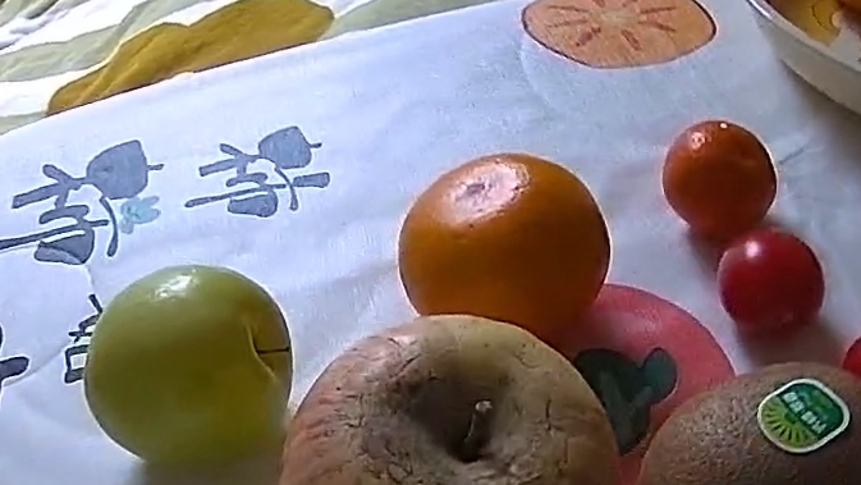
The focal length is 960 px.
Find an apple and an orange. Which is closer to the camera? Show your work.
Apple: at (453, 461), depth ≈ 18.4 cm
Orange: at (509, 241), depth ≈ 24.6 cm
Comparison: 18.4 < 24.6
Closer: apple
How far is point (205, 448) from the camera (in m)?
0.24
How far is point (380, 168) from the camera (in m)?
0.34
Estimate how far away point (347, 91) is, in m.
0.38
